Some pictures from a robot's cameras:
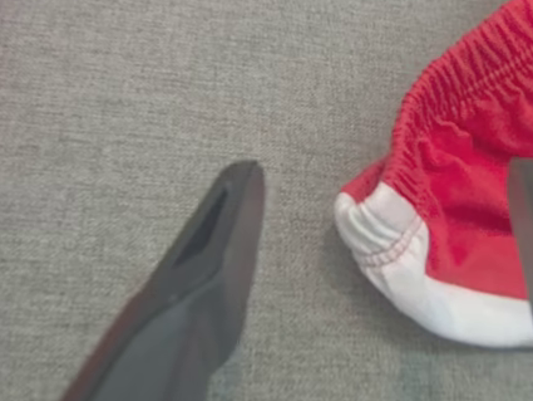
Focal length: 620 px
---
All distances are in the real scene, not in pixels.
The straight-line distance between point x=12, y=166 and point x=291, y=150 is 6.5 centimetres.
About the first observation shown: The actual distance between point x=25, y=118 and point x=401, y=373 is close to 10.9 centimetres.
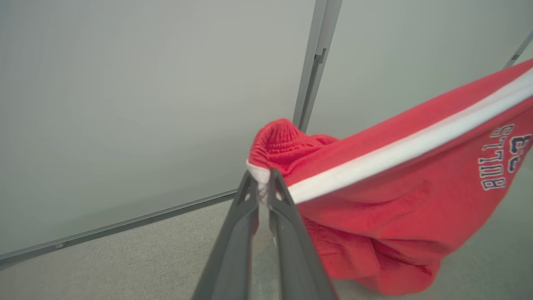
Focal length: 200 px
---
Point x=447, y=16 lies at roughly 50.3 centimetres from the camera.
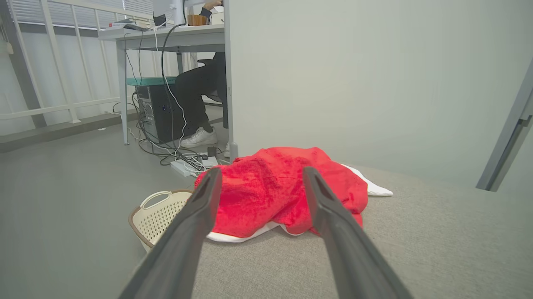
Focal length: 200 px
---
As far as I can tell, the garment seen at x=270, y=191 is 29.2 centimetres from the camera.
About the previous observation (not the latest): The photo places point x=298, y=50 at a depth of 42.4 centimetres.
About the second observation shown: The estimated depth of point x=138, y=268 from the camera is 24.9 centimetres.
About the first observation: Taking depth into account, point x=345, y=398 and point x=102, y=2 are 12.3 centimetres apart.
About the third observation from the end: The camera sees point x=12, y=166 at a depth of 15.8 centimetres.
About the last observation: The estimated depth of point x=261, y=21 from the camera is 76.3 centimetres.
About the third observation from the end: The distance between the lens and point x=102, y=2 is 18.1 centimetres.
